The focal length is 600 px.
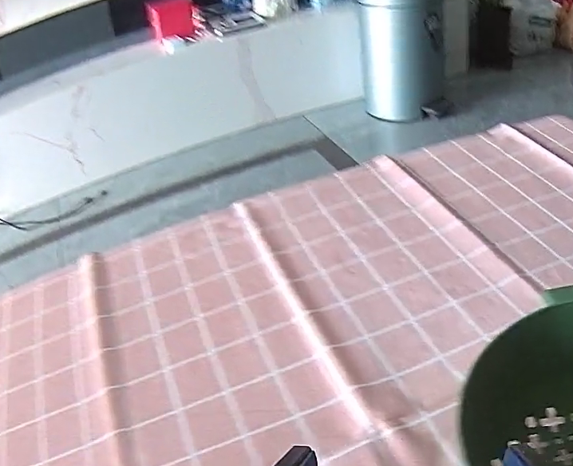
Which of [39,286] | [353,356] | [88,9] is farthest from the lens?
[88,9]

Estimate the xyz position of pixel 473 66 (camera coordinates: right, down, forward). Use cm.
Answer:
(66.1, -62.9, 206.3)

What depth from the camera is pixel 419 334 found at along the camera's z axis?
442mm

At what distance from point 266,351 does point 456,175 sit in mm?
310

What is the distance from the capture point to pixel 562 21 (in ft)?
6.909

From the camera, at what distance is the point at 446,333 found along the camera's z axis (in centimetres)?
43.9

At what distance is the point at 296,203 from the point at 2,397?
35.3 cm

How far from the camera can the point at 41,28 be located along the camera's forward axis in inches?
68.71

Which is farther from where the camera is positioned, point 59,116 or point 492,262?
point 59,116

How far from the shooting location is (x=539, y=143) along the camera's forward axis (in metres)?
0.670

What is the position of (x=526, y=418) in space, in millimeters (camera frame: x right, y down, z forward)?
(150, 116, 341)

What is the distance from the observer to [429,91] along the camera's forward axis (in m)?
1.713

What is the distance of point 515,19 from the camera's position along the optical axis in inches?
79.87

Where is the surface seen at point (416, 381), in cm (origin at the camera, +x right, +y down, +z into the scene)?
(9.1, 10.4, 40.5)

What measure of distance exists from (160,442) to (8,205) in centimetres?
150.2

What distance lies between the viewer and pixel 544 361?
33.6 centimetres

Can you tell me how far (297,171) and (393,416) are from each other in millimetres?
1237

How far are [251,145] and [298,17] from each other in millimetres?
428

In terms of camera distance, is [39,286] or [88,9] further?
[88,9]

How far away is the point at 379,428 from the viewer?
372 mm

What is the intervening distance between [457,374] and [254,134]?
4.942ft

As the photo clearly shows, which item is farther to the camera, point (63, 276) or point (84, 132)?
point (84, 132)

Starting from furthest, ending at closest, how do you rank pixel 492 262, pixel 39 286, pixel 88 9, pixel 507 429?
pixel 88 9, pixel 39 286, pixel 492 262, pixel 507 429
